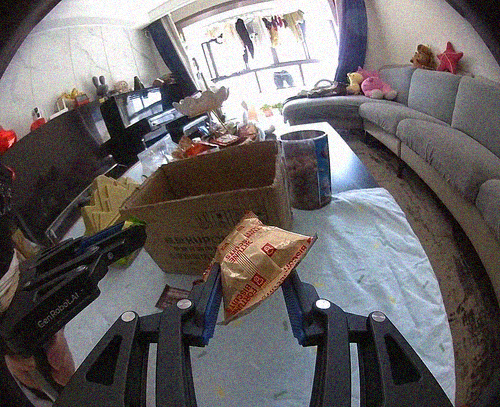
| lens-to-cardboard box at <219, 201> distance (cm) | 18.7 |
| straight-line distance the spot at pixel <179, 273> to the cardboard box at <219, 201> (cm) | 18.6 |
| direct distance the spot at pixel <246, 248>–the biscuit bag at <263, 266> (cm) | 1.4 |
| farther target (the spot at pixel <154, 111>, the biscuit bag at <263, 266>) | spot at pixel <154, 111> |
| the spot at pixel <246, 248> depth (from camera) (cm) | 9.8 |
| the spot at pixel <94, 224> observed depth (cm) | 29.8 |
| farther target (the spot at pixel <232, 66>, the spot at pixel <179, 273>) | spot at pixel <232, 66> |
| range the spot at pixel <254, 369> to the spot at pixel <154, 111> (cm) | 243.1 |
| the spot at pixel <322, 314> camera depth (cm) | 6.6 |
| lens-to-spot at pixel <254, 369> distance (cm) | 16.7 |
